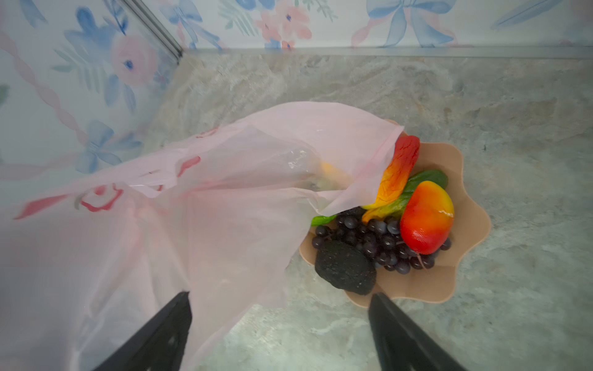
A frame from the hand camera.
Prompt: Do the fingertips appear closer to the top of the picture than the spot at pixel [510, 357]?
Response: yes

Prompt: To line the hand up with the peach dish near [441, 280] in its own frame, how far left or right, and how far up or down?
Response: 7.8 inches right, 5.1 inches down

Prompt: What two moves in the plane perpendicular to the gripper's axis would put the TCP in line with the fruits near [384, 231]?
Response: 5.4 inches right, 3.6 inches down

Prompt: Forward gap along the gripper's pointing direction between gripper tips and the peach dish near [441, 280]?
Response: 4.9 inches

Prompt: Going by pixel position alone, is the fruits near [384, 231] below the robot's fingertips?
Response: no

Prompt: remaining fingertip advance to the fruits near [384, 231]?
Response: 6.6 inches

